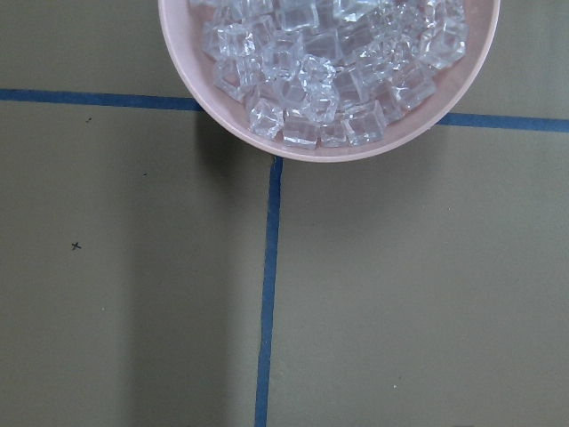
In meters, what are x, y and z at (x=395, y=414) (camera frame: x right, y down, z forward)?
(0.094, 0.173, 0.352)

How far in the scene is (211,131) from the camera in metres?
0.345

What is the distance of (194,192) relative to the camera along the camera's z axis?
1.142 feet

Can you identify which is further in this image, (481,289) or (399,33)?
(481,289)

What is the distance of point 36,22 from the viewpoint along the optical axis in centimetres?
34.5

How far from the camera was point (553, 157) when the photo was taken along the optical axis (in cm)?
34.0

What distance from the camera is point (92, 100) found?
0.347m

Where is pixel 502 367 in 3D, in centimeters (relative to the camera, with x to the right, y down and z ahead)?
(18.5, 13.2, 34.9)

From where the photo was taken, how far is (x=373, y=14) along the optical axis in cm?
27.9

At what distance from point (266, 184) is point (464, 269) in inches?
7.15

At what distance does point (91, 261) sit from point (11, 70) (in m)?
0.176

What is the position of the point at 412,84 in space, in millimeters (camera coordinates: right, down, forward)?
(87, -87, 280)

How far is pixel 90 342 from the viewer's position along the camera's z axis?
14.01 inches

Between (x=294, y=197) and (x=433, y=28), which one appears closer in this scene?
(x=433, y=28)

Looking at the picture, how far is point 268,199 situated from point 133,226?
0.118 m

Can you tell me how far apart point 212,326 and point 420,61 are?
26.2 centimetres

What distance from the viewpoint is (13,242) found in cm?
35.4

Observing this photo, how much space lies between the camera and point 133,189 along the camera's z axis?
349 mm

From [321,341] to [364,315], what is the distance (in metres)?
0.043

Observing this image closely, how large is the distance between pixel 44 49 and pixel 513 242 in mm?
426

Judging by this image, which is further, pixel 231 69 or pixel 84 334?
pixel 84 334
